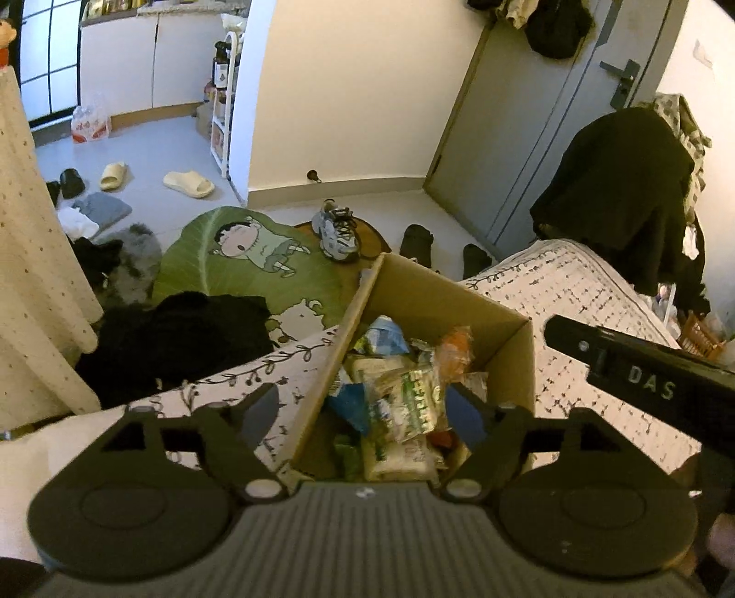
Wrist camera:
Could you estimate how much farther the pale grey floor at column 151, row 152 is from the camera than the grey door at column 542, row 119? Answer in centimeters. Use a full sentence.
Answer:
Seen from the camera, the pale grey floor at column 151, row 152 lies further off than the grey door at column 542, row 119 by about 28.0 centimetres.
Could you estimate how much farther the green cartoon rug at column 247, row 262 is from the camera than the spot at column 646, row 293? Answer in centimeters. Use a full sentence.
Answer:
Seen from the camera, the green cartoon rug at column 247, row 262 lies further off than the spot at column 646, row 293 by about 43.2 centimetres.
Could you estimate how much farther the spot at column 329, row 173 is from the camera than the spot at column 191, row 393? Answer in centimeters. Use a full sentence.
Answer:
Seen from the camera, the spot at column 329, row 173 lies further off than the spot at column 191, row 393 by about 103.8 centimetres.
